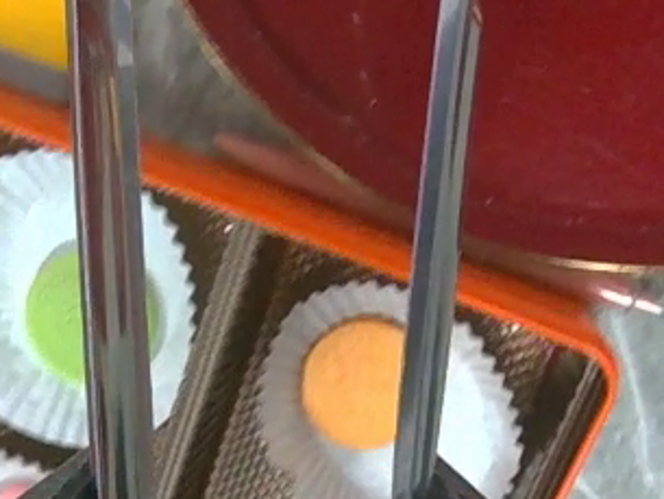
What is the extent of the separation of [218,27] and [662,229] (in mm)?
146

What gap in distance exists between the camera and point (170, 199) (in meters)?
0.28

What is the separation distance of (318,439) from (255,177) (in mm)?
85

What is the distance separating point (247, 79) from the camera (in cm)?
28.0

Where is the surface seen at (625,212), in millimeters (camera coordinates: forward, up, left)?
(287, 11, -88)

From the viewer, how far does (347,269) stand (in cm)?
29.1

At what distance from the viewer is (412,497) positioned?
12.5 centimetres

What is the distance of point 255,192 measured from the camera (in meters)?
0.26

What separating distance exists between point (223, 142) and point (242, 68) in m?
0.03

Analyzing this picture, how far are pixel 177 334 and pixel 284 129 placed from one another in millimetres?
70

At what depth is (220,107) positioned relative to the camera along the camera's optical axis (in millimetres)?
301

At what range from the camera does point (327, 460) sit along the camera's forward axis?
29.8 cm

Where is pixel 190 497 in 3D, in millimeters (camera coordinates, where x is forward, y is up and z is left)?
(298, -81, 46)

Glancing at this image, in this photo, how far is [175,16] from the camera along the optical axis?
0.984 ft

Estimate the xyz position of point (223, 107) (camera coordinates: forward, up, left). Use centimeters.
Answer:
(30.1, 4.4, 3.5)

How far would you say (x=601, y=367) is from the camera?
252 millimetres
